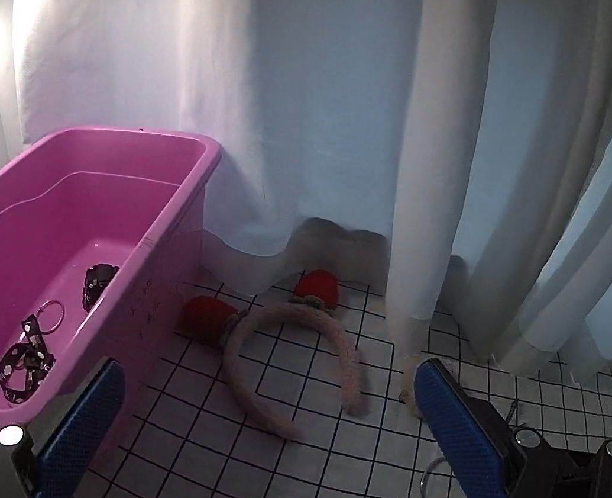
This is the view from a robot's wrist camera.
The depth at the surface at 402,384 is 39.4 cm.
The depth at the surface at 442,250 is 32.9 cm.
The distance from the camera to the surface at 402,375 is 40.5 cm.
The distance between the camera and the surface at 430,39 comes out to 24.0 cm.
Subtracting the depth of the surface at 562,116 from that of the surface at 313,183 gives 18.3 cm.
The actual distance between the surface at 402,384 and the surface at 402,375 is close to 1.3 cm.
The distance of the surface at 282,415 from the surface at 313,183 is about 26.8 cm.
